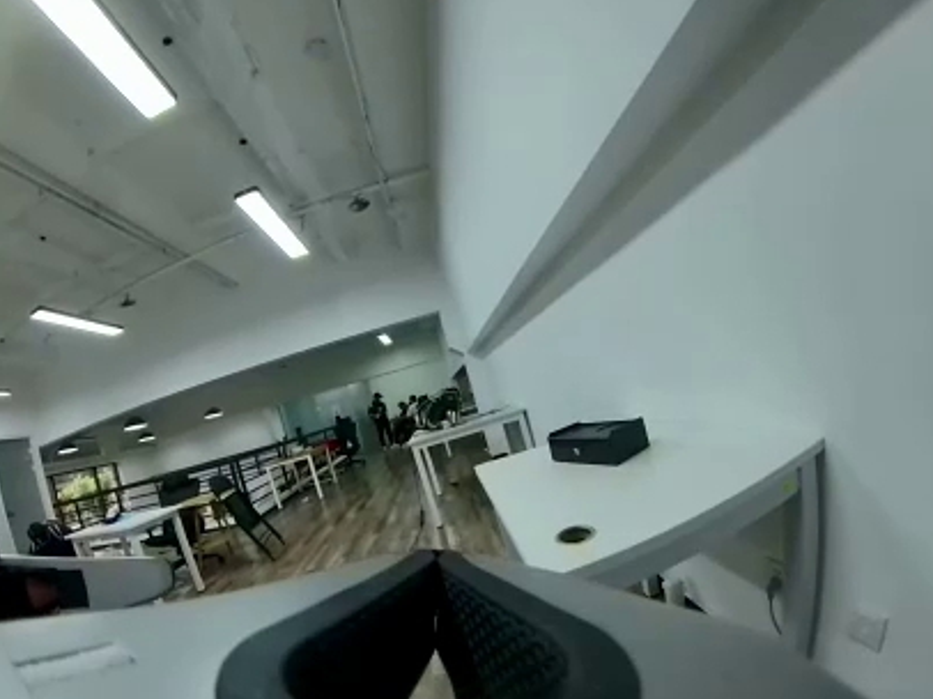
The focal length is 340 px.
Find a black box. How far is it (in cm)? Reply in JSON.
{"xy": [598, 444], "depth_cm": 85.7}
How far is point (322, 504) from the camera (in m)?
4.790
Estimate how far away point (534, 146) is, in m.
1.032
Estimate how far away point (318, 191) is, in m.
3.232
